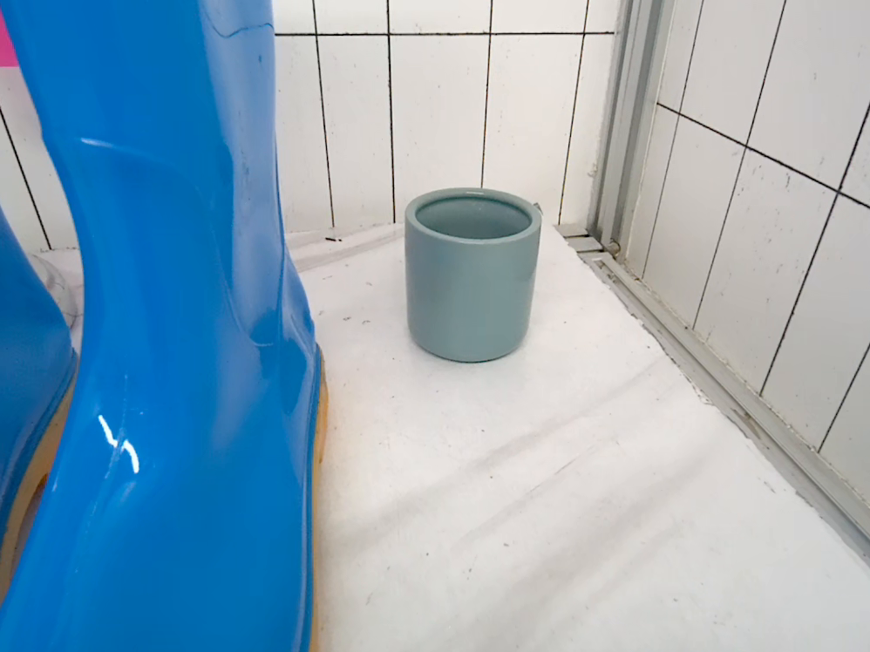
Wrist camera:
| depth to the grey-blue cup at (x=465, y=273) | 31 centimetres |
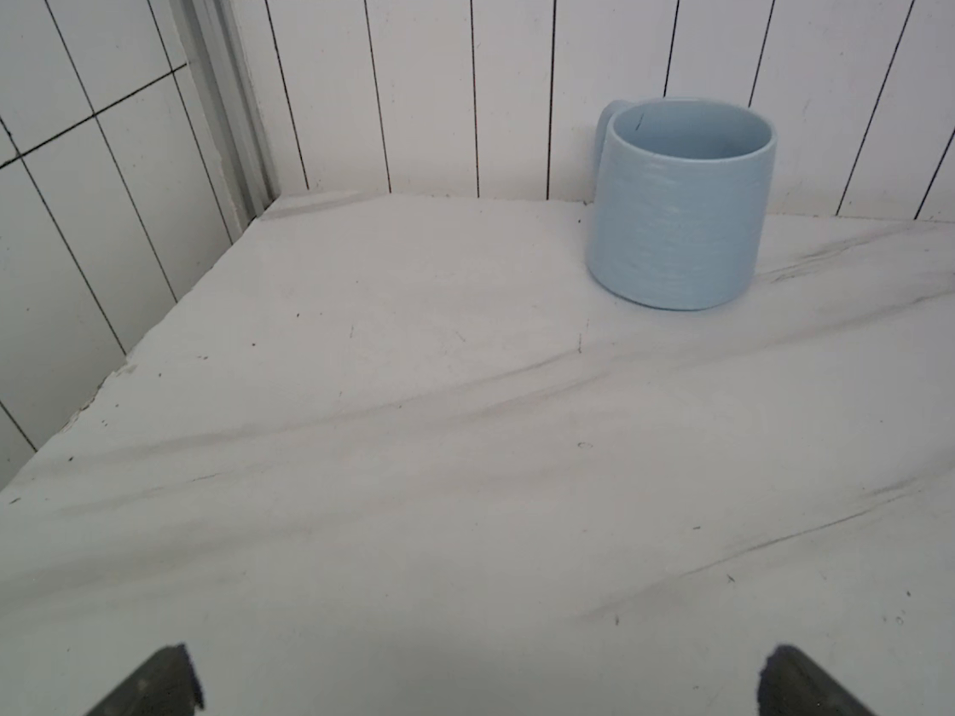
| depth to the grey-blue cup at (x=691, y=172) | 29 centimetres |
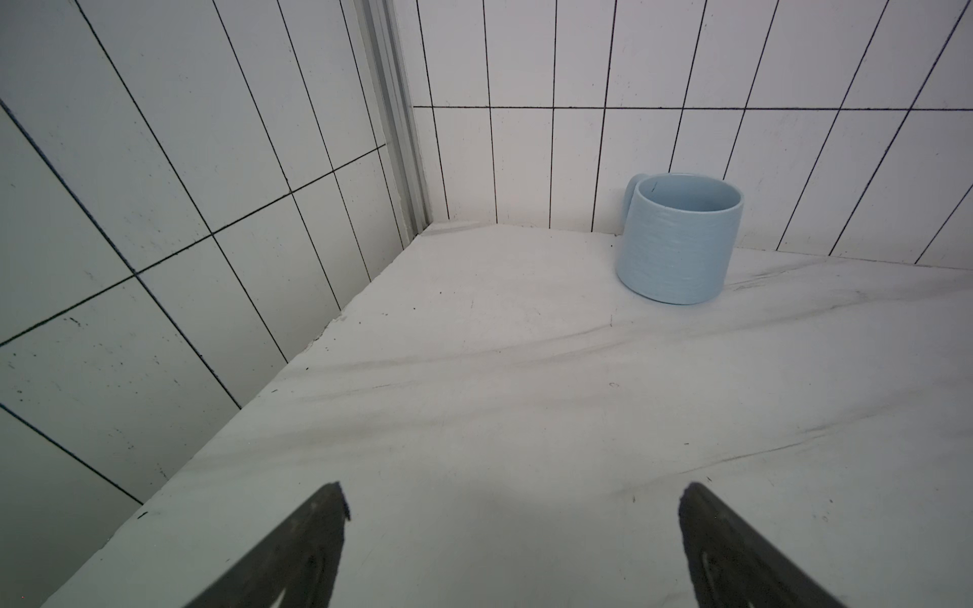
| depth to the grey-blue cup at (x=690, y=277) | 30 centimetres |
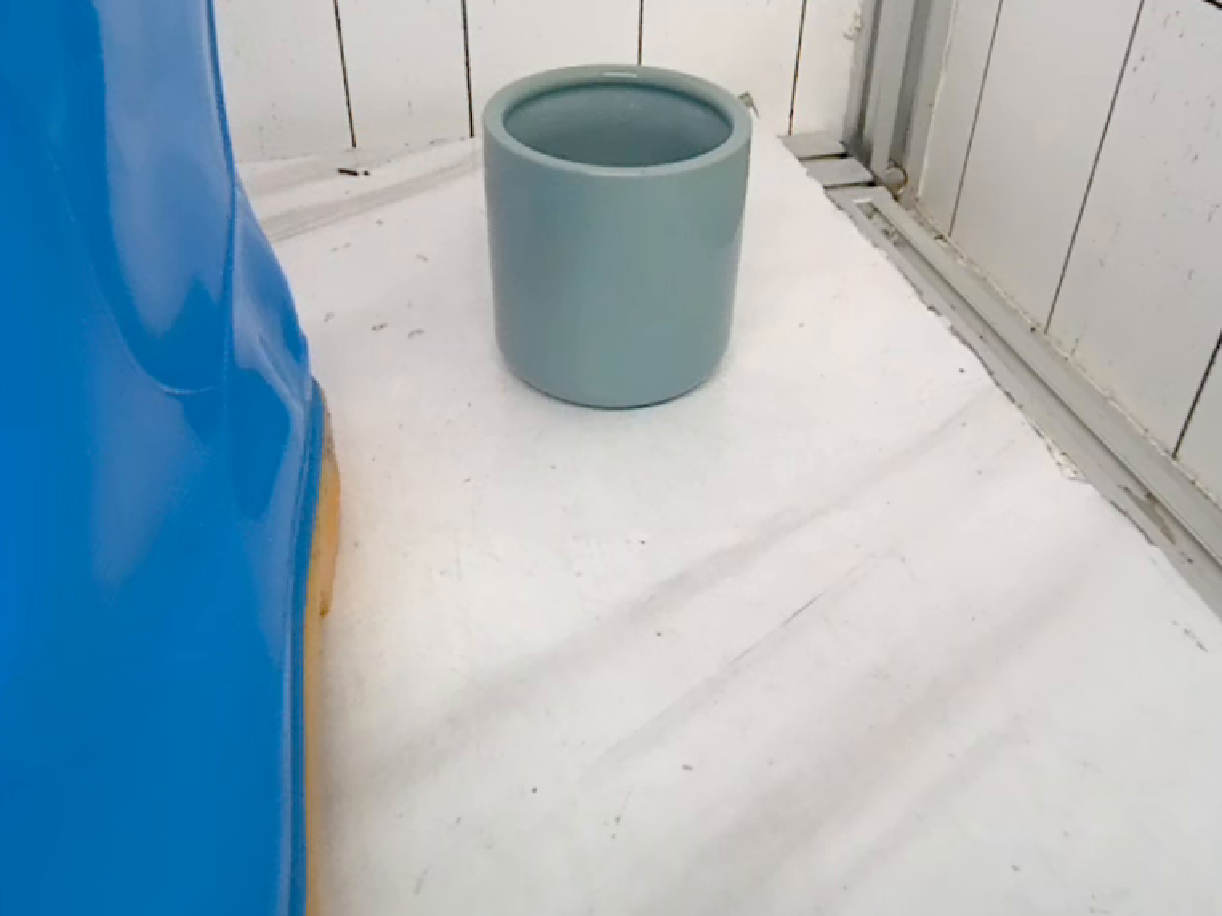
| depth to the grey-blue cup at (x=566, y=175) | 28 centimetres |
